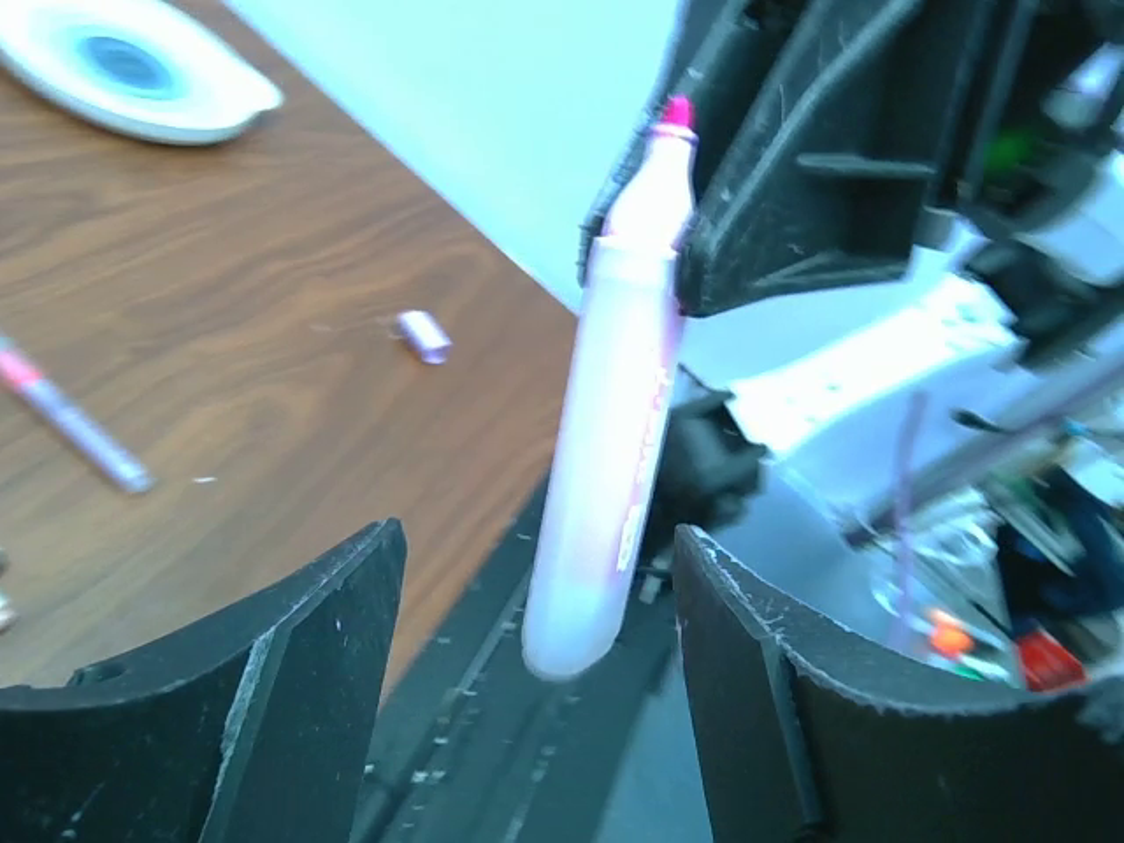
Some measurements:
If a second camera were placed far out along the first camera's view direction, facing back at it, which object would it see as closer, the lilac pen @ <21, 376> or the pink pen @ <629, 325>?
the lilac pen
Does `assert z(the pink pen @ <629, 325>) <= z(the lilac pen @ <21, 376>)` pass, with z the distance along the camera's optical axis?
yes
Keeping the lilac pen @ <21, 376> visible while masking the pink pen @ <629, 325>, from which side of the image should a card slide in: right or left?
right
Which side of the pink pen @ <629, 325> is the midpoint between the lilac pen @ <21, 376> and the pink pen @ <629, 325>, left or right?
left
